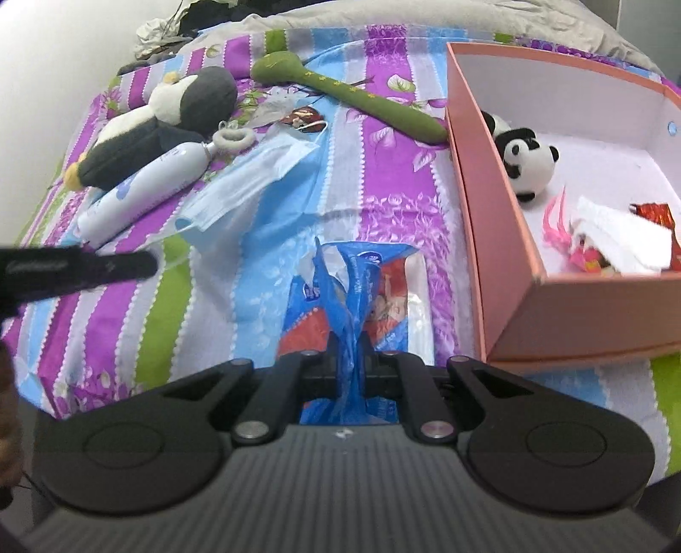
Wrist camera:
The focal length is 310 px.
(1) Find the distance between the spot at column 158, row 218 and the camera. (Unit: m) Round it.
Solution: About 0.38 m.
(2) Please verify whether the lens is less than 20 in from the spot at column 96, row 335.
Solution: yes
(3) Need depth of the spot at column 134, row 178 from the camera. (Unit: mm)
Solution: Close to 355 mm.
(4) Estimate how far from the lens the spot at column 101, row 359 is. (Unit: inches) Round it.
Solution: 10 in or so.
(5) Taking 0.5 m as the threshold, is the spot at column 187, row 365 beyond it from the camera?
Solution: no
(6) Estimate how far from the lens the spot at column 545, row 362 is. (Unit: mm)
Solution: It's about 162 mm away.
